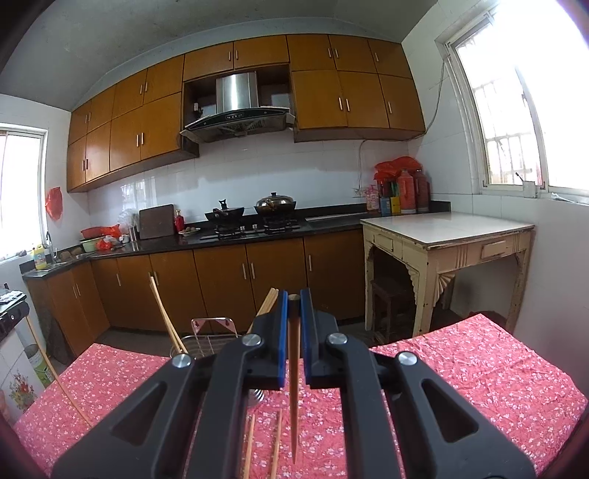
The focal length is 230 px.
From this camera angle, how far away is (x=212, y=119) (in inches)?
55.03

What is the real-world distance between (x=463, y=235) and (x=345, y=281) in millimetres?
956

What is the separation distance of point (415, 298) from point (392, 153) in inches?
65.64

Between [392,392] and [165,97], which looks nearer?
[392,392]

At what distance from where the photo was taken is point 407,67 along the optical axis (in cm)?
143.4

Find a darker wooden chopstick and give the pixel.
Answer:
(293, 390)

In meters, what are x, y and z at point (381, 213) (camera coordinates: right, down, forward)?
(0.761, -0.232, 1.850)

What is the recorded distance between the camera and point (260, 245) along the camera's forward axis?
1.45 m

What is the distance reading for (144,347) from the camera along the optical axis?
4.452 feet

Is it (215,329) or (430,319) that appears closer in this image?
(430,319)

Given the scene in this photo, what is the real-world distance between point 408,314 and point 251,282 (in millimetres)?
1100

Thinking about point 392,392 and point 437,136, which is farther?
point 437,136

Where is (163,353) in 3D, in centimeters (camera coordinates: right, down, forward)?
(-97.2, 83.8, 132.3)

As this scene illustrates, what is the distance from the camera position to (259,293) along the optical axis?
151.9cm

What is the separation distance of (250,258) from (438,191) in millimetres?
1590

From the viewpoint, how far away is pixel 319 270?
150.7 centimetres

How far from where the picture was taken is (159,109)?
141.7 centimetres

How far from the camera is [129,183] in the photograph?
1869mm
